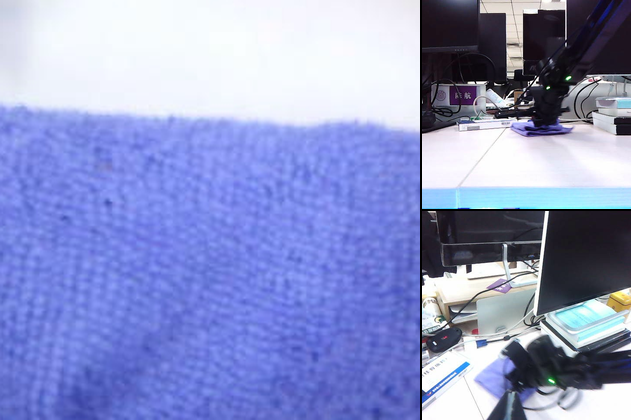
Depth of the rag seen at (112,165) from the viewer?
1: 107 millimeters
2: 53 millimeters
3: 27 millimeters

1

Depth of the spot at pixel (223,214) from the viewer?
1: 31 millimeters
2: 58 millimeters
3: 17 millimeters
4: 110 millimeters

4

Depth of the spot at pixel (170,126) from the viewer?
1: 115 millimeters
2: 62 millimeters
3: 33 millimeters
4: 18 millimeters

1

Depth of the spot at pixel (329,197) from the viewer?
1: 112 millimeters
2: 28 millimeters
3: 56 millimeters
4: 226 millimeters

1

